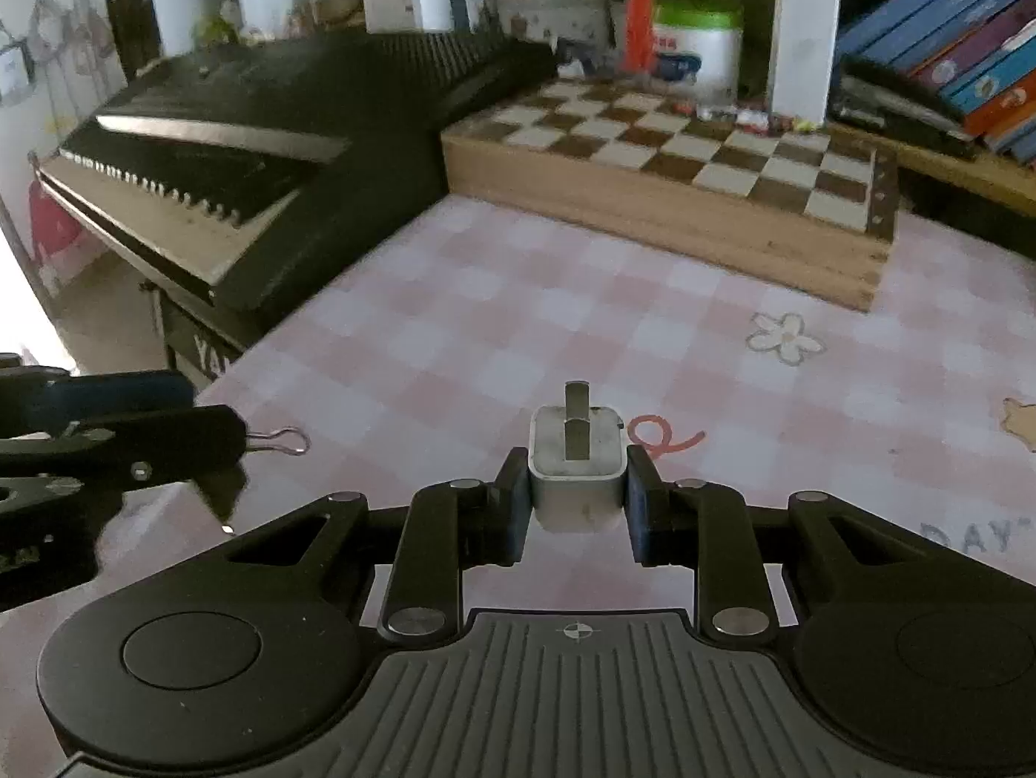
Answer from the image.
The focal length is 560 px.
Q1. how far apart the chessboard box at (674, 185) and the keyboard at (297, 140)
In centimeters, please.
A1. 31.7 centimeters

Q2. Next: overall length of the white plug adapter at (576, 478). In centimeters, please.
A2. 3.5 centimeters

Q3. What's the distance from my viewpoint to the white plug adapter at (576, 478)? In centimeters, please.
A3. 11.6 centimeters

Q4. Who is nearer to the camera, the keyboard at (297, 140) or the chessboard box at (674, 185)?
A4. the chessboard box

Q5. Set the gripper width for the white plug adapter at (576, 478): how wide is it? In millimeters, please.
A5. 22 millimeters

